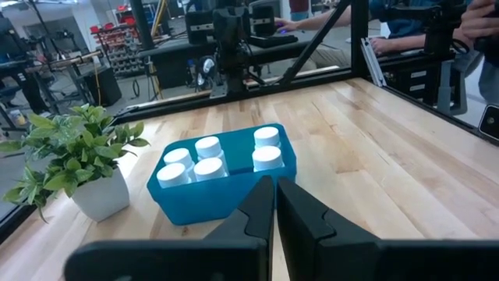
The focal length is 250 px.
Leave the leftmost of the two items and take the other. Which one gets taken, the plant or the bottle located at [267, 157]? the bottle
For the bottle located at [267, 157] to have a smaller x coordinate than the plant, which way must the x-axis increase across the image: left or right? left
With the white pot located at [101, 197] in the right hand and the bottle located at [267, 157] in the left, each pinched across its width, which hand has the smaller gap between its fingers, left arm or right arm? left arm
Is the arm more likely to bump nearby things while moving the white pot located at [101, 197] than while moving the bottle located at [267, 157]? yes
